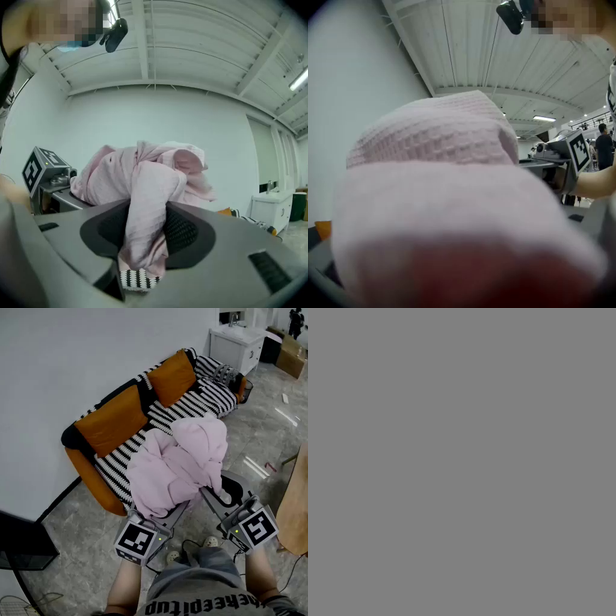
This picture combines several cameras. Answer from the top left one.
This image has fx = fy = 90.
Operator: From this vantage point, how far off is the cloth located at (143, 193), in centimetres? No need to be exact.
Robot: 9cm.
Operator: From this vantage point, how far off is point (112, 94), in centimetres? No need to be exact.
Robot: 140cm.
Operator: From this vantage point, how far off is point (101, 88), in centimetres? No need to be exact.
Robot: 145cm.
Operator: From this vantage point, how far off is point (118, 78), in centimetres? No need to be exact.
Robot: 127cm.
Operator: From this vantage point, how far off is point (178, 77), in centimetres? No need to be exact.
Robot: 125cm.
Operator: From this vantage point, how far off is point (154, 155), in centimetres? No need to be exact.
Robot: 11cm.
